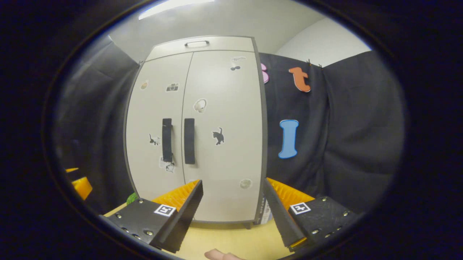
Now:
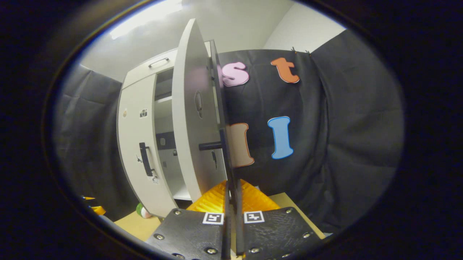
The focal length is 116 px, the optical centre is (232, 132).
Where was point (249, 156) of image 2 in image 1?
hidden
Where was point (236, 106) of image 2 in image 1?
hidden
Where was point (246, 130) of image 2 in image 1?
hidden
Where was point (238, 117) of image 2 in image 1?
hidden
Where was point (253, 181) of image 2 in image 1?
hidden
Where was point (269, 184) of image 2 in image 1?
hidden
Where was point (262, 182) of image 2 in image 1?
hidden
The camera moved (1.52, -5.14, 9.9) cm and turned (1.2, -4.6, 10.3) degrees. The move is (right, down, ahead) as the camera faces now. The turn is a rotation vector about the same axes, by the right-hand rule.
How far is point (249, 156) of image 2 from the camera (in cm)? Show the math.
Match in image 1: hidden, so can't triangulate
Estimated depth ~ 73.5 cm
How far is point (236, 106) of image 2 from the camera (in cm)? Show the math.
Match in image 1: hidden, so can't triangulate
Estimated depth ~ 74.5 cm
